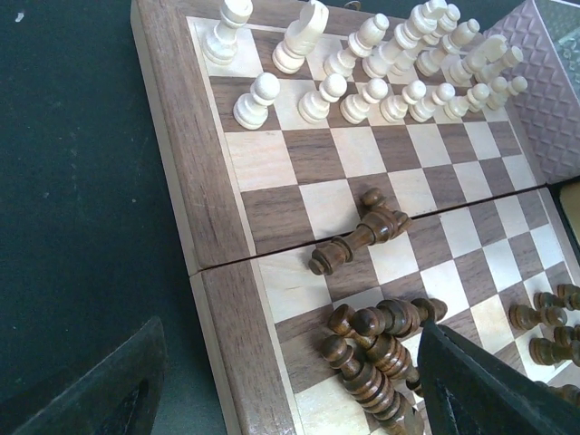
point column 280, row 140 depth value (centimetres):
17.6
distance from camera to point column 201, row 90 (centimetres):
16.3
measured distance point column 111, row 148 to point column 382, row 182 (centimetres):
14.0
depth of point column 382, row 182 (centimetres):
20.0
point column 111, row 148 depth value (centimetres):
16.2
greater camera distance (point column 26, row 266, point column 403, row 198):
point column 403, row 198
